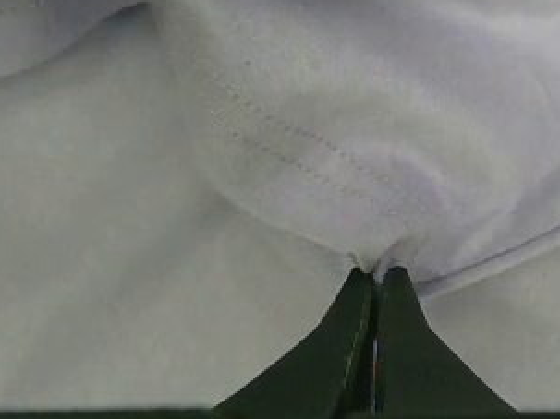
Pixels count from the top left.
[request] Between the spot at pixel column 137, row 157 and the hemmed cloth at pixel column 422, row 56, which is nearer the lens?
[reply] The hemmed cloth at pixel column 422, row 56
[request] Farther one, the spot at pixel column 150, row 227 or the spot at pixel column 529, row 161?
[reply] The spot at pixel column 150, row 227
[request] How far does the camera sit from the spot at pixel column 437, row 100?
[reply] 15.0cm
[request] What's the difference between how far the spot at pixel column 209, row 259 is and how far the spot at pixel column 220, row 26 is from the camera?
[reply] 2.4cm
